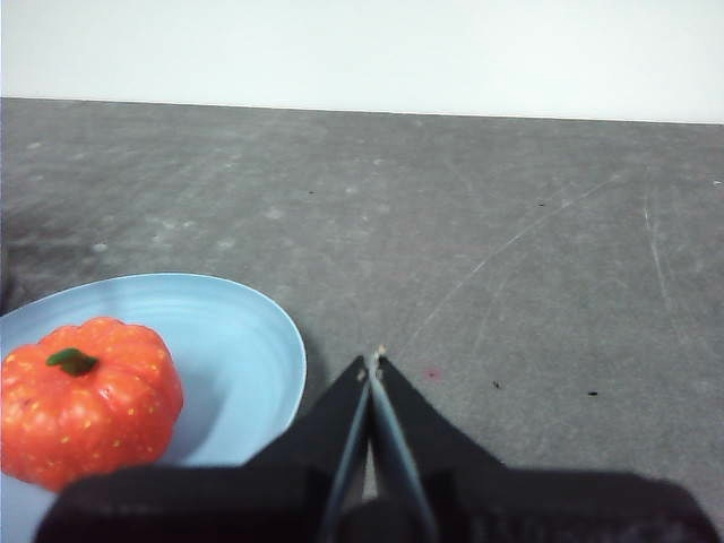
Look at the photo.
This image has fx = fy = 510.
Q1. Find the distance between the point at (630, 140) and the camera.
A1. 24.8in.

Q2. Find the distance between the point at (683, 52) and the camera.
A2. 25.1in.

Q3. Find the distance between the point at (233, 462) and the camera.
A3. 9.7in.

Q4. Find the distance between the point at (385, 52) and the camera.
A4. 27.5in.

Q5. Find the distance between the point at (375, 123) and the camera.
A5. 27.4in.

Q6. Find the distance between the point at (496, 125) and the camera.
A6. 27.1in.

